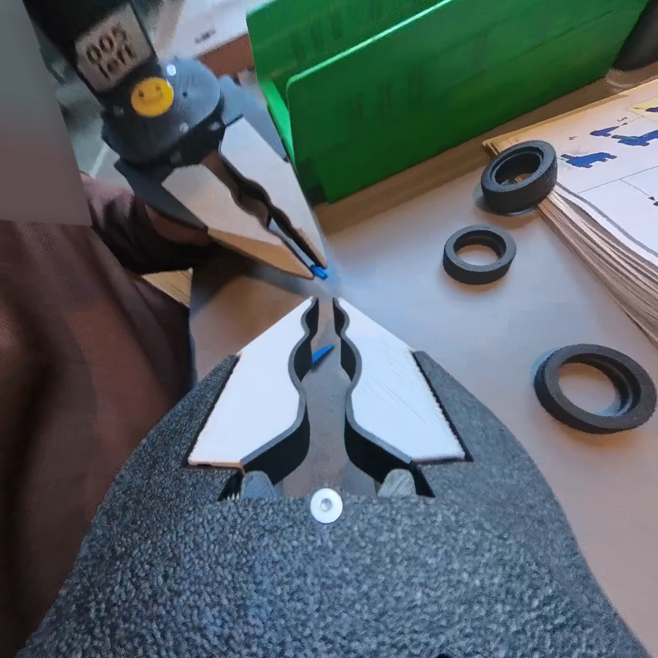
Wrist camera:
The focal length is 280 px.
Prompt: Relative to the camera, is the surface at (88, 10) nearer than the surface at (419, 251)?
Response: yes

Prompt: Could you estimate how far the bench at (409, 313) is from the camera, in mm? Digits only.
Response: 192

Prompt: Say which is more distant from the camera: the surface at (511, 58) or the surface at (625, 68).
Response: surface at (625, 68)

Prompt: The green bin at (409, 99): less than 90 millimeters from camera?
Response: no

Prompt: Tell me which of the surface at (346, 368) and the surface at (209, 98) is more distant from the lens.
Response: surface at (209, 98)

